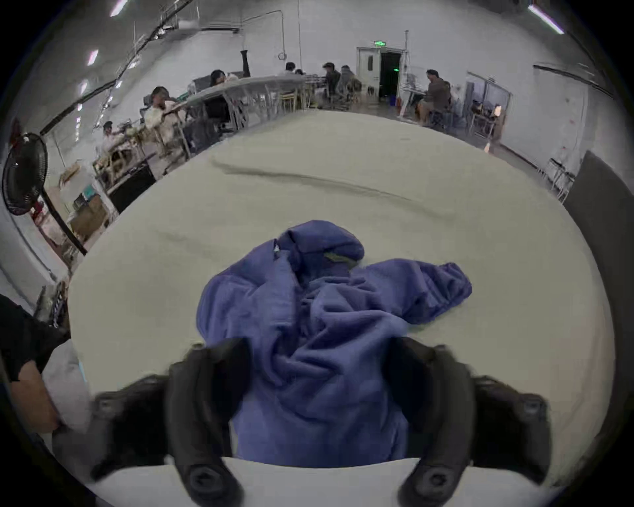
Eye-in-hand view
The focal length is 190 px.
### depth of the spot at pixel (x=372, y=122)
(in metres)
roughly 0.728 metres

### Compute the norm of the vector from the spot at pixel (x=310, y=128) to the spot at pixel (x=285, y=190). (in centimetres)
roughly 47.5 centimetres

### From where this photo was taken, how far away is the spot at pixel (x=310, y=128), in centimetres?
roughly 62.2 centimetres

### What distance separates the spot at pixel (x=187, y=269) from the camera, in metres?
roughly 0.225 metres

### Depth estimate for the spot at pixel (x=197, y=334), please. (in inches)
roughly 6.6 inches

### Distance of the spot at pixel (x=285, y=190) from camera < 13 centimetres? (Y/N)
N

